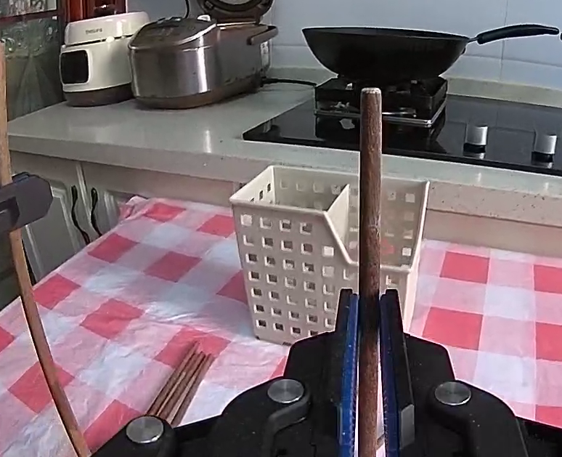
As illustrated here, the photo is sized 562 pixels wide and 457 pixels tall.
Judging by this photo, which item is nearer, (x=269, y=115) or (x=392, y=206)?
(x=392, y=206)

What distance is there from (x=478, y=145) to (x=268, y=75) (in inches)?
28.96

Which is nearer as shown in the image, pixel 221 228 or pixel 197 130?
pixel 221 228

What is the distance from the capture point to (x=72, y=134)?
2.735 ft

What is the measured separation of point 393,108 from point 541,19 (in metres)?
0.495

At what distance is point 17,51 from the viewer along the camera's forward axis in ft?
4.365

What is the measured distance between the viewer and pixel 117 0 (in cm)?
128.4

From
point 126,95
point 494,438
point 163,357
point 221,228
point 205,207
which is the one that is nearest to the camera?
point 494,438

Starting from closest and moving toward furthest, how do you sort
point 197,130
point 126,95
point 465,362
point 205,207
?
point 465,362
point 205,207
point 197,130
point 126,95

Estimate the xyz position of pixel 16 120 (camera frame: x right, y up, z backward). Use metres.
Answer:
(-0.735, 0.268, -1.043)

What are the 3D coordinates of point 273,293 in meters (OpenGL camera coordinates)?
(-0.007, -0.057, -0.394)

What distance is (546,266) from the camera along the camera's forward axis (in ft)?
1.588

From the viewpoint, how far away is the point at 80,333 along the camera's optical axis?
0.444 meters

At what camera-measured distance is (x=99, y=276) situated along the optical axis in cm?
54.6

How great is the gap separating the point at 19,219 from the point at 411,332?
0.360 metres

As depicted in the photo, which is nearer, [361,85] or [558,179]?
[558,179]

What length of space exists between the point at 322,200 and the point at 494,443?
360 millimetres

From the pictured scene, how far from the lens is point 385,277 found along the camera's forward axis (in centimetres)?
33.6

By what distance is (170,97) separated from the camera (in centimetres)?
90.5

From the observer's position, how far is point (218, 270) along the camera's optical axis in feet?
1.790

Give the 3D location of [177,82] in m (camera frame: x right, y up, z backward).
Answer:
(-0.225, 0.298, -0.889)

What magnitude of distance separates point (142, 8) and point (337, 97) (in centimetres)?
92.6

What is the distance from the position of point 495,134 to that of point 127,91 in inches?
34.46
